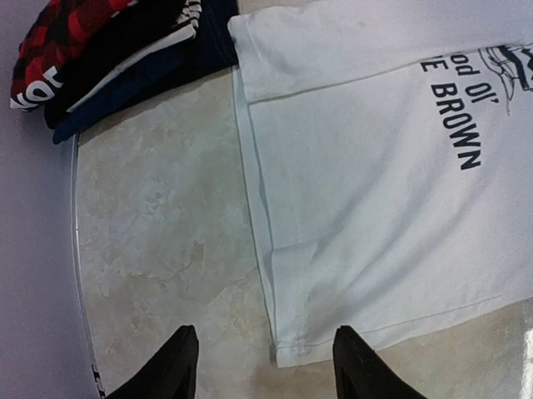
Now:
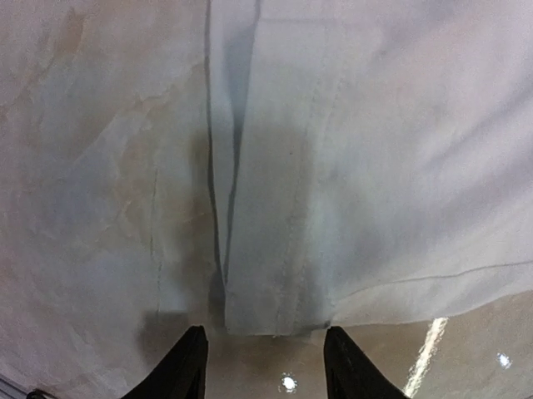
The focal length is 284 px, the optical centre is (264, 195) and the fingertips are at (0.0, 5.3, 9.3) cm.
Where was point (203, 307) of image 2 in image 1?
[267, 359]
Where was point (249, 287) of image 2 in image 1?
[285, 345]
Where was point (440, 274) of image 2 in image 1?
[367, 330]
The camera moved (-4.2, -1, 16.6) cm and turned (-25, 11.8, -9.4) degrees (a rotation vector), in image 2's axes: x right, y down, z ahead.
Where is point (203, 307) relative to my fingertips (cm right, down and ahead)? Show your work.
In image 1: (267, 359)
Lens distortion: too large to triangulate
Depth ≈ 10.3 cm
Right of the camera ≈ -2.4 cm
Down from the camera ≈ 4.4 cm
From the fingertips = (right, down, depth) − fingertips = (-2.4, 4.4, 10.3) − (0.0, 5.3, 9.3) = (-2.4, -0.9, 1.0) cm
Between the fingers? maybe
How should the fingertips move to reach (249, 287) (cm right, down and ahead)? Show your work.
In image 1: (285, 345)
Lens distortion: too large to triangulate
Depth ≈ 9.9 cm
Right of the camera ≈ -0.5 cm
Down from the camera ≈ 3.4 cm
From the fingertips = (right, down, depth) − fingertips = (-0.5, 3.4, 9.9) − (0.0, 5.3, 9.3) = (-0.5, -1.9, 0.6) cm
Between the fingers? maybe
